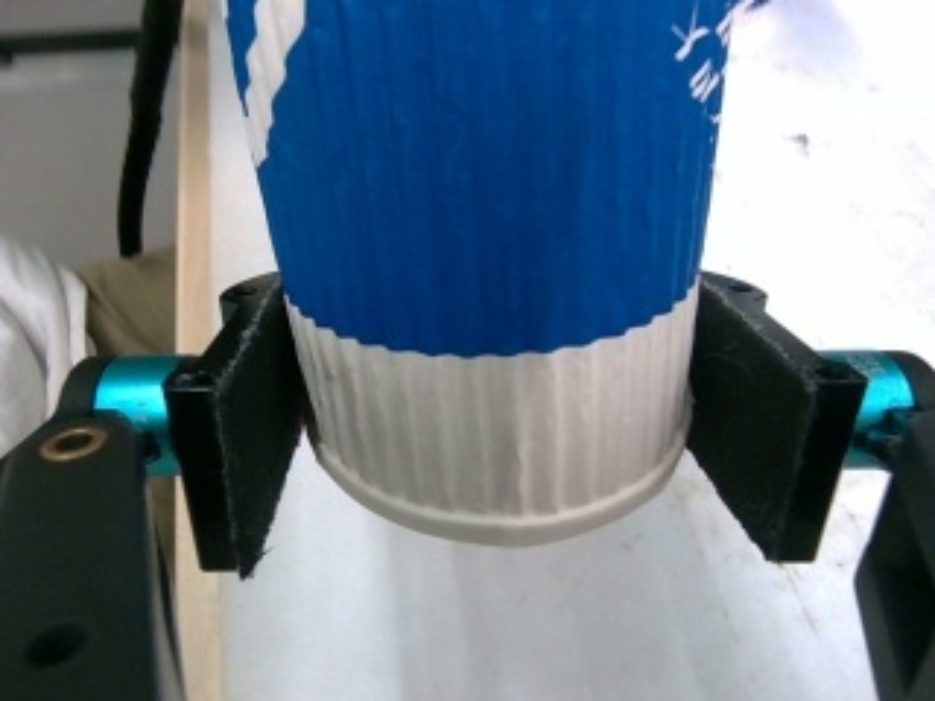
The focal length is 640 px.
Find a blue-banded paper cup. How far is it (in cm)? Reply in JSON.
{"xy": [489, 220], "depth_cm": 6.7}
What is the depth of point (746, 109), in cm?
29.4
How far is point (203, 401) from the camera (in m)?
0.075
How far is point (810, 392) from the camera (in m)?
0.074
